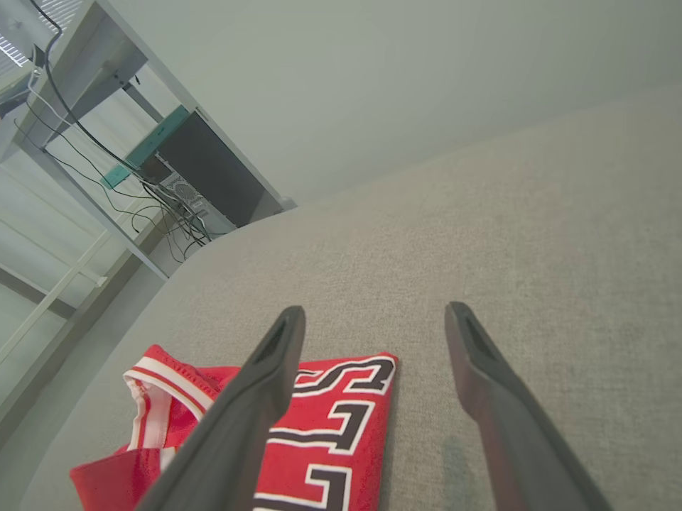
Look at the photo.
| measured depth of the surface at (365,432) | 17cm. |
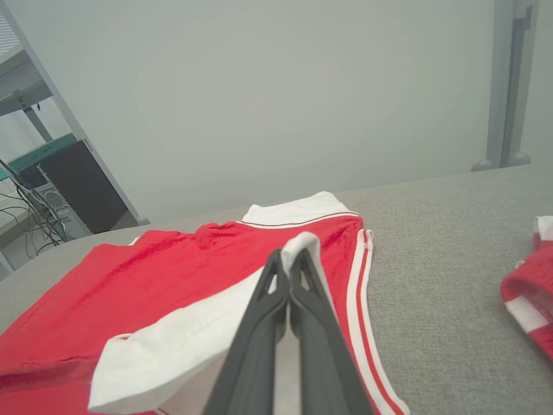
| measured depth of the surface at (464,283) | 20cm. |
